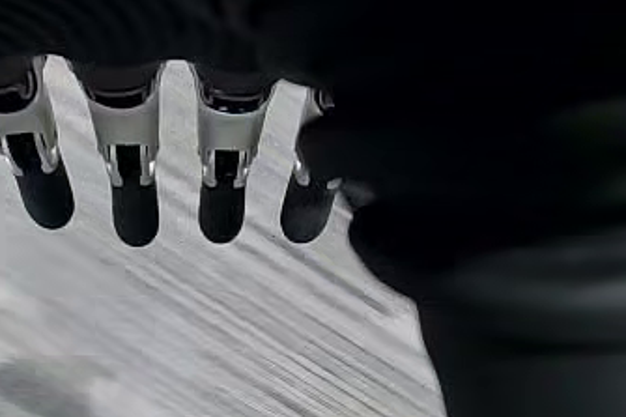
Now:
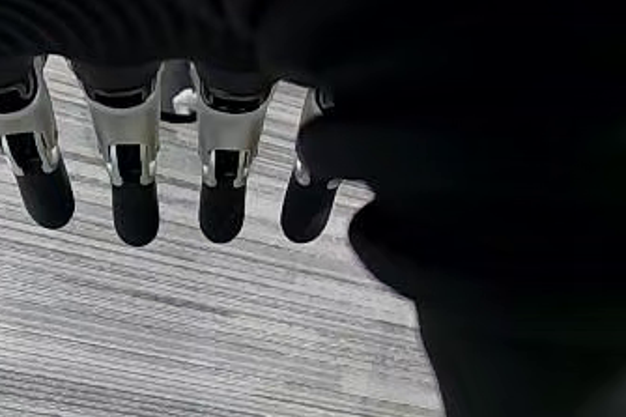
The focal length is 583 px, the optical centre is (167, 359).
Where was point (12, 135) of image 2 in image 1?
on the gripper
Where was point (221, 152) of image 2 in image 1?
on the gripper
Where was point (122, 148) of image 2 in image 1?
on the gripper
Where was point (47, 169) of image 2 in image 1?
on the gripper
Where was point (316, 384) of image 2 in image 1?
out of view
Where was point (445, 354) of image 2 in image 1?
on the gripper
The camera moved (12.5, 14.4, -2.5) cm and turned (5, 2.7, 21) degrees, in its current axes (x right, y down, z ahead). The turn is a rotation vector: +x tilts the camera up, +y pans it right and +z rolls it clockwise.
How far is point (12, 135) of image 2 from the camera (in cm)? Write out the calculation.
Same point in image 1: it moves with the camera, so can't triangulate
Depth by eye: about 14.4 cm
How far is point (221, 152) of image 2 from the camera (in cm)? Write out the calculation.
Same point in image 1: it moves with the camera, so can't triangulate
Depth by eye: about 16.5 cm
